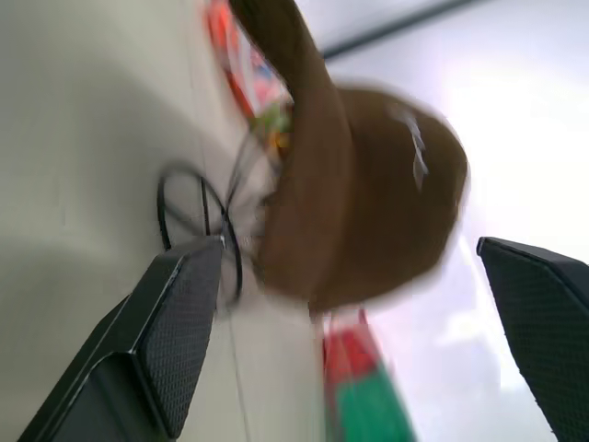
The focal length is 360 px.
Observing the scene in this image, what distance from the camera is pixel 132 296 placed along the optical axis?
0.068m

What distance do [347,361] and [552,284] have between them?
1.577 ft

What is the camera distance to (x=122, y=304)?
0.220ft

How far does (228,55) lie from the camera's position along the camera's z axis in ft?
1.555

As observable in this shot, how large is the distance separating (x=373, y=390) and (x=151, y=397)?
460 mm

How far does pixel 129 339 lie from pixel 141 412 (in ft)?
0.049

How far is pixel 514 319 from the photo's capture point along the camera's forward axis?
84 millimetres

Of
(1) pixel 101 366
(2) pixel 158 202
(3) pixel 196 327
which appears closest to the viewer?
(1) pixel 101 366

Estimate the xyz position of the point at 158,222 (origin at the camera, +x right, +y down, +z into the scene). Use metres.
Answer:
(-0.084, 0.001, 0.231)

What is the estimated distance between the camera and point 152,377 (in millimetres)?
61

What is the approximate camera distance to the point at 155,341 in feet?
0.204

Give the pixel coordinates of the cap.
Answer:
[369,192]

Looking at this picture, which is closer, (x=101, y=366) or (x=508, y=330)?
(x=101, y=366)

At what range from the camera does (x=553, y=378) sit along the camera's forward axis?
70 millimetres

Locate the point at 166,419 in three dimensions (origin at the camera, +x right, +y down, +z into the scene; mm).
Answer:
(-23, 37, 66)

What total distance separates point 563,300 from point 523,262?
0.014 m

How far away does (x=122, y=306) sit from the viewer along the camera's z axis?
6.7 cm
